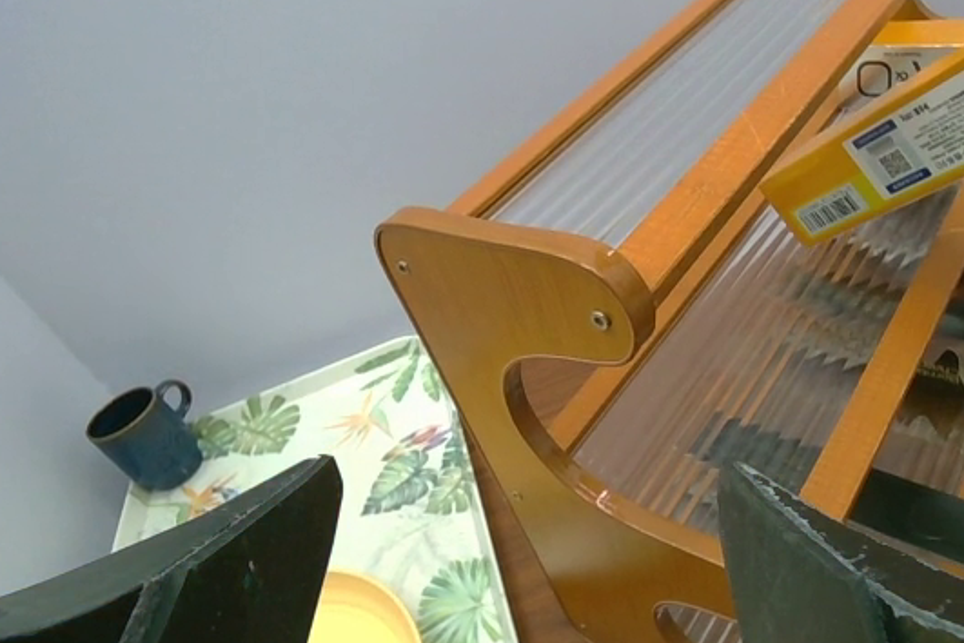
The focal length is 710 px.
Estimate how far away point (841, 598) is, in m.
0.09
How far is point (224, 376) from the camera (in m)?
0.71
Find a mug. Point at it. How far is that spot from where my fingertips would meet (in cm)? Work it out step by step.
Where the fingertips would meet: at (525, 481), depth ≈ 14.8 cm
Mug: at (140, 431), depth ≈ 59.5 cm
Ahead = object depth - fingertip depth = 59.5 - 14.8 = 44.7 cm
Right of the fingertips ≈ -35.2 cm
Down from the fingertips ≈ 3.3 cm
Total distance = sqrt(ahead^2 + right^2 + down^2) = sqrt(44.7^2 + (-35.2)^2 + 3.3^2) = 57.0 cm
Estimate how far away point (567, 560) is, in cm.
35.4
